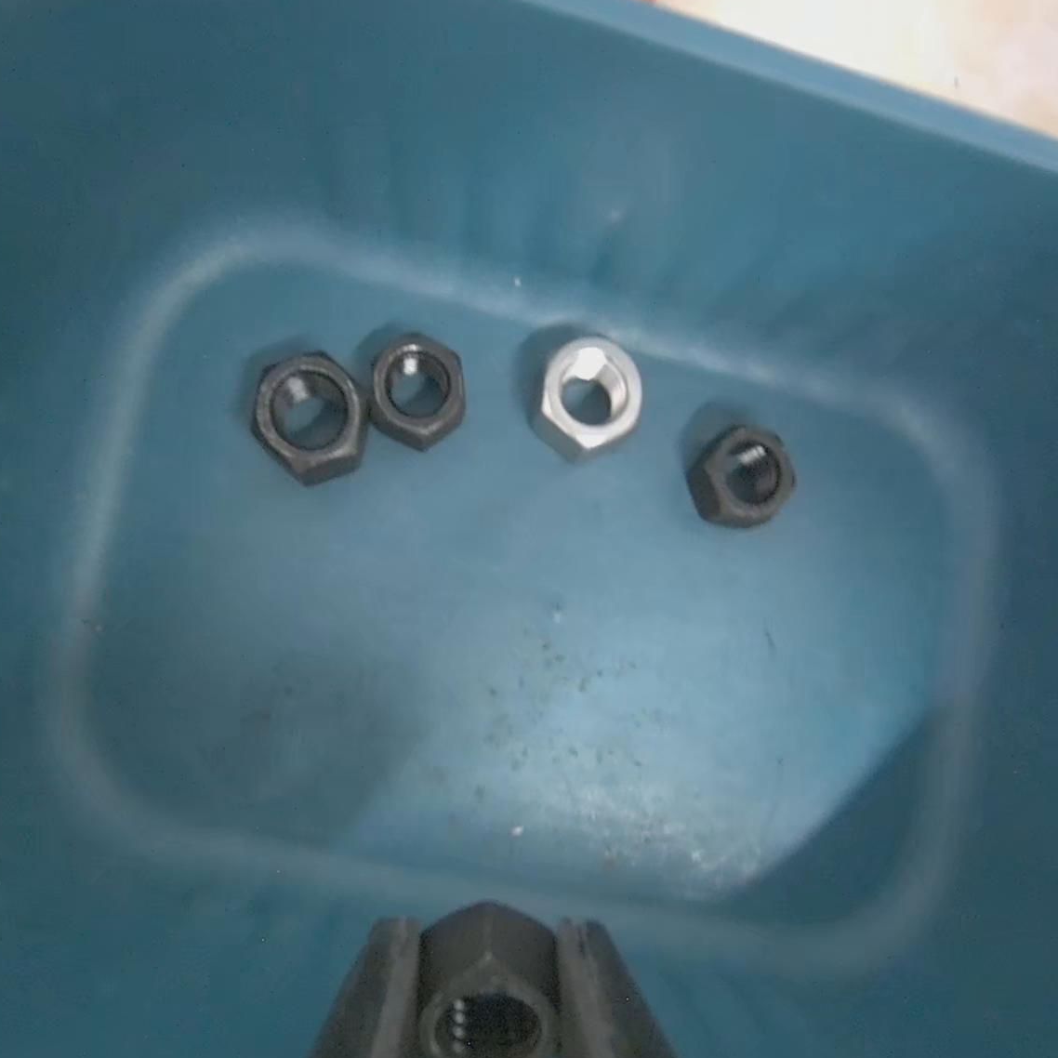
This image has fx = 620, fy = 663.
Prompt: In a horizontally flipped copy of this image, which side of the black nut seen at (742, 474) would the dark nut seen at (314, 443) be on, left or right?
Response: right

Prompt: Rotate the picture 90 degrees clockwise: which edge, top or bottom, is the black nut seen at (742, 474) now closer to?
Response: bottom

